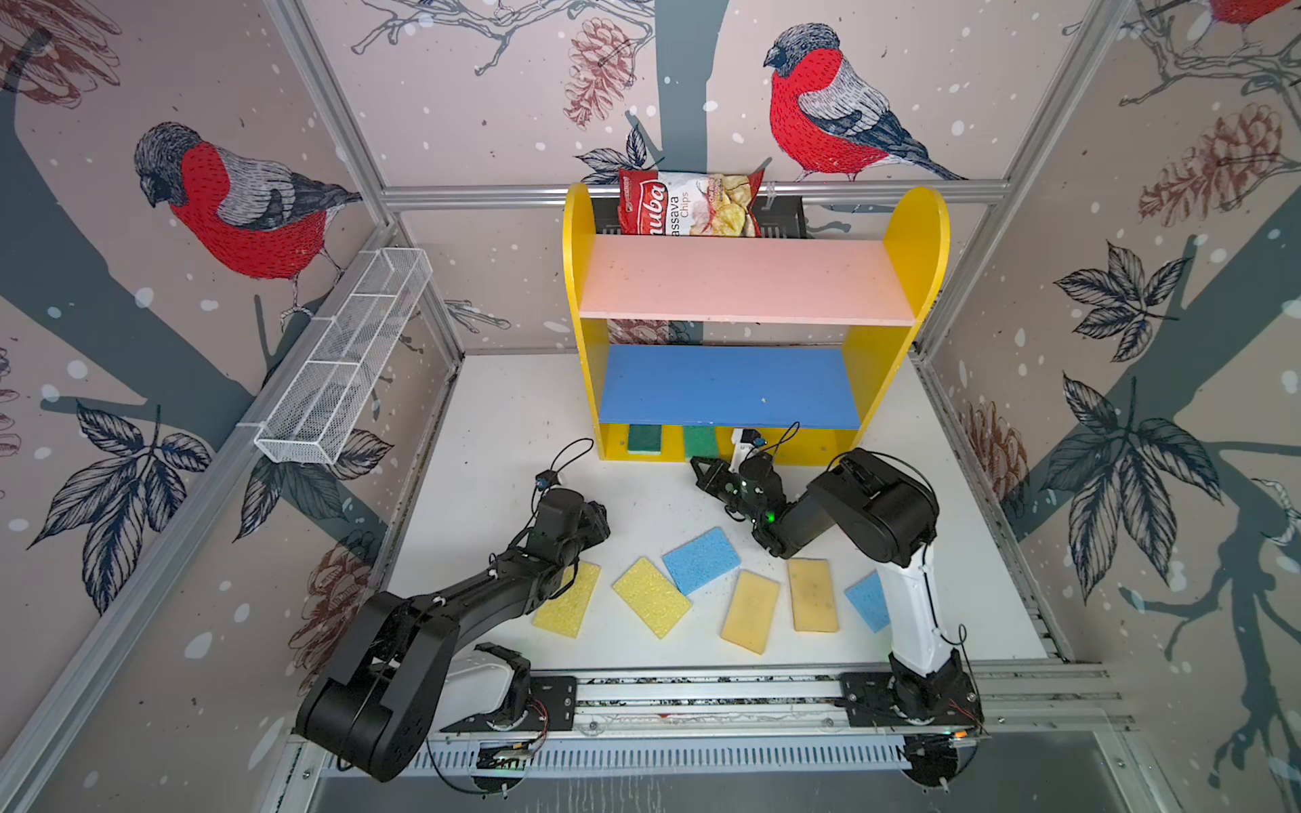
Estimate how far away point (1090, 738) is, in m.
0.733
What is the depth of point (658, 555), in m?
0.900
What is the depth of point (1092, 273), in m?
0.768
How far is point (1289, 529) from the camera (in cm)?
53.5
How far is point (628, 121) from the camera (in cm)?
87.6
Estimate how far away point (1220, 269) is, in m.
0.589
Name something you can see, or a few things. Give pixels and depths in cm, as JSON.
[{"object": "tan sponge upright", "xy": [812, 600], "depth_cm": 83.7}, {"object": "orange yellow sponge tilted", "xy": [748, 623], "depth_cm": 81.6}, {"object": "red cassava chips bag", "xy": [654, 202], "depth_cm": 87.4}, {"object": "black wire basket", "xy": [775, 216], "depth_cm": 92.8}]
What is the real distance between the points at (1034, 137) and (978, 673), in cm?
90.4
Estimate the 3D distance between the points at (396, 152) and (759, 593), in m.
1.022
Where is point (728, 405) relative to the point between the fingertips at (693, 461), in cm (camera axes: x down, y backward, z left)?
-11.4, 5.6, -6.3
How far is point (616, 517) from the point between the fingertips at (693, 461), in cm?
19.0
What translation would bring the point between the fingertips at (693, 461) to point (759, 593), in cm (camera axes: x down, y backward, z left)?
20.5, 15.4, -10.4
